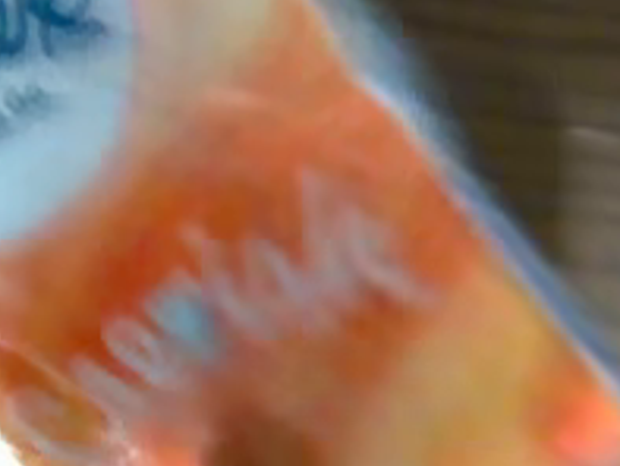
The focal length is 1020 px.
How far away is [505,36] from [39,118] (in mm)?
54

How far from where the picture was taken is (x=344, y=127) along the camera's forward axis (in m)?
0.089

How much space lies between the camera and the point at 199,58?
0.085 m

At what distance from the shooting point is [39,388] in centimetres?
9.2

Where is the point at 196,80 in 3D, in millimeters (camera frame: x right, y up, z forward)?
(-10, 13, 86)

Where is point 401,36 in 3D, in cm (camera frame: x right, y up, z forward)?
(0.9, 2.1, 11.4)

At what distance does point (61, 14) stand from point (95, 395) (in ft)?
0.115

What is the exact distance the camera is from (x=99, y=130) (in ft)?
0.281

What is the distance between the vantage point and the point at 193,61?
0.085m

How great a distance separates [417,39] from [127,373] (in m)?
0.049

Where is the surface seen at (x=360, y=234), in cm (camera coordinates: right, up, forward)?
(0.4, 0.0, 9.2)

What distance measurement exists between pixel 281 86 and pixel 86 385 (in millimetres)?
33

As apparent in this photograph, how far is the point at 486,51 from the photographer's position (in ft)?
0.378

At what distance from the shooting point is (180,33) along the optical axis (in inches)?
3.33

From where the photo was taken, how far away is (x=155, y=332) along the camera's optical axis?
0.092 meters

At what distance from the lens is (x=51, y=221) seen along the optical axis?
0.286 feet
